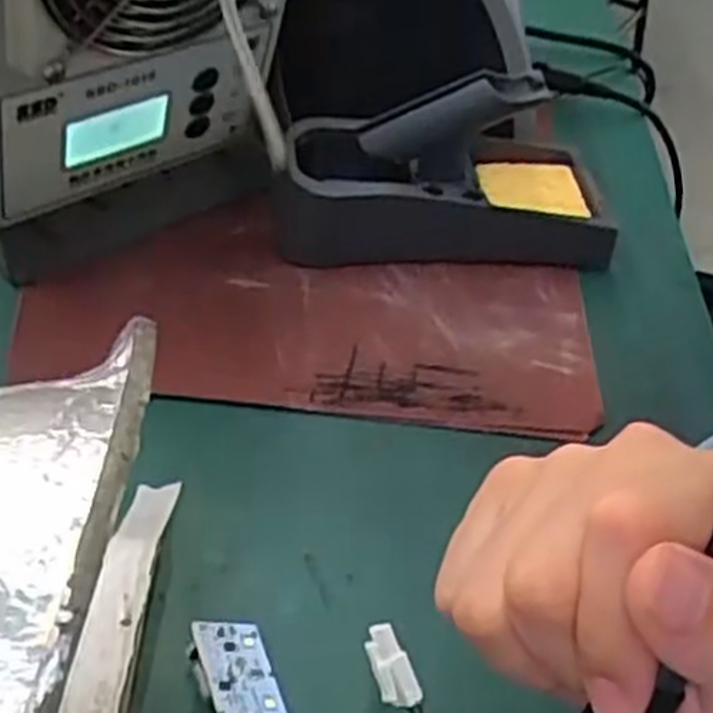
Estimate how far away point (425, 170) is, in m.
0.463
